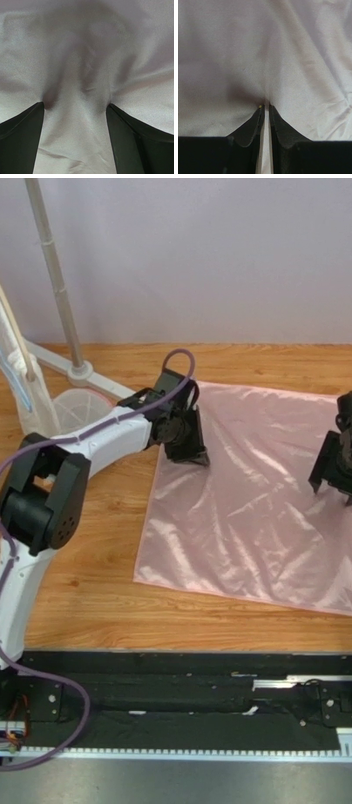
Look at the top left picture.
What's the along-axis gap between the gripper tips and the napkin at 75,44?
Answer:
0.9 inches
